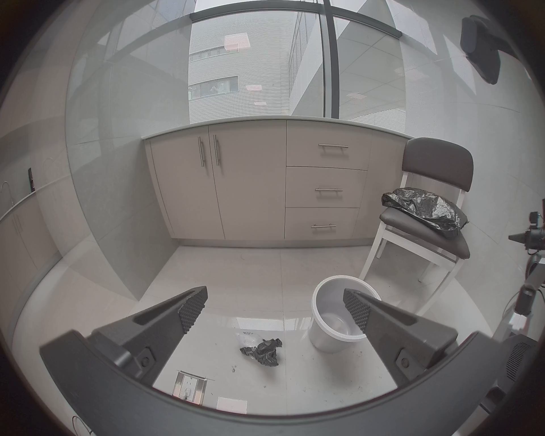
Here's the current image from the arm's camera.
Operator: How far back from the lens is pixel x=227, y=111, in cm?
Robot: About 99.0 centimeters.
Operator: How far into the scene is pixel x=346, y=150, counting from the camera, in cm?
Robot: About 64.3 centimeters.
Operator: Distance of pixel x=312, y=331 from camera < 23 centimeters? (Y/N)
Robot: N.
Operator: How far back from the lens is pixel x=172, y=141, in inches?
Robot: About 23.7 inches.
